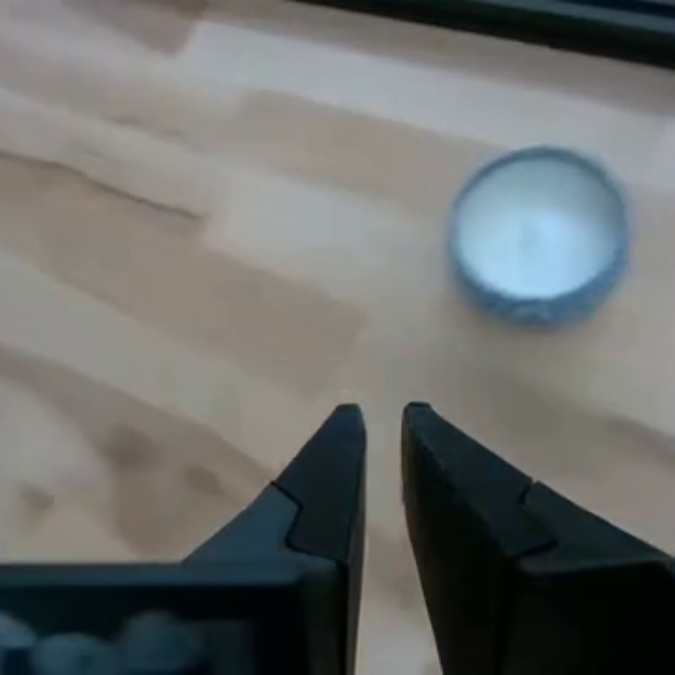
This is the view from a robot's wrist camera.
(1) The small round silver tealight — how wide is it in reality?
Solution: Just about 60 mm.
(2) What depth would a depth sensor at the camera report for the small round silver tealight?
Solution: Maybe 212 mm.
